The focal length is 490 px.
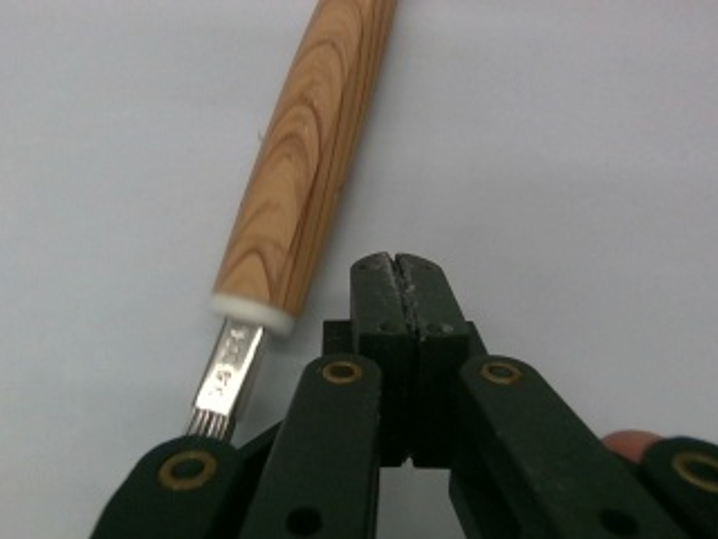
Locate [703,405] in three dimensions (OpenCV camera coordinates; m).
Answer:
(0.081, 0.032, 0.114)

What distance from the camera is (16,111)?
13.6 cm

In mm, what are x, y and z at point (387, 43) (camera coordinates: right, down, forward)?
(8, -64, 138)

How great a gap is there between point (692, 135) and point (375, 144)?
8.4cm

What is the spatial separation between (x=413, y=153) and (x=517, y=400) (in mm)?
81

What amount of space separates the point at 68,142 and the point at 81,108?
0.035 feet

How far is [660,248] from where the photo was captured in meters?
0.12

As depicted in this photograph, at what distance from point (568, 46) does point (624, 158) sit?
0.118 ft

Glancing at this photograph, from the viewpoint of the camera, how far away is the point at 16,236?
0.13m

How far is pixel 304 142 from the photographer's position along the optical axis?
10.9cm

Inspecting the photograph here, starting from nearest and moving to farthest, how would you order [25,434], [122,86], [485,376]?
1. [485,376]
2. [25,434]
3. [122,86]

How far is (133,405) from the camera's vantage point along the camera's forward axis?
0.12 meters

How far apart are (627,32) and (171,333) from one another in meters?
0.15

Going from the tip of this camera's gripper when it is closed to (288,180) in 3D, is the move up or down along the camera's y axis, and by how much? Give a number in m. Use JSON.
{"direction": "up", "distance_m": 0.026}

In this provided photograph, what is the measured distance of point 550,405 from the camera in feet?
0.21

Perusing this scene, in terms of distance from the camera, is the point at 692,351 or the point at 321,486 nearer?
the point at 321,486

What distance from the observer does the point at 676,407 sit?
0.11 metres

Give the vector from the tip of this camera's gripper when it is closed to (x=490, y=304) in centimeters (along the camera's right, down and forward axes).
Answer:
(2.5, 0.2, 0.8)

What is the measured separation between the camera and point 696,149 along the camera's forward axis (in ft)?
0.42

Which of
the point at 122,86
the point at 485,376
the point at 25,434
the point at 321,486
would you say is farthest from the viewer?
the point at 122,86

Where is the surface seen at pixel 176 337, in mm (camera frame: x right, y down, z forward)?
(-45, 17, 120)

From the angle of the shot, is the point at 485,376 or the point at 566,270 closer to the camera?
the point at 485,376

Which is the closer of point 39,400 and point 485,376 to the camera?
point 485,376

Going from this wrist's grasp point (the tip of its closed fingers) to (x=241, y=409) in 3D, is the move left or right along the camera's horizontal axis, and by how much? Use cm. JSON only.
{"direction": "left", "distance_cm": 3.3}

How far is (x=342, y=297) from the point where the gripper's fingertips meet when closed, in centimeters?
1.4

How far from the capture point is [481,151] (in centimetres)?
13.0
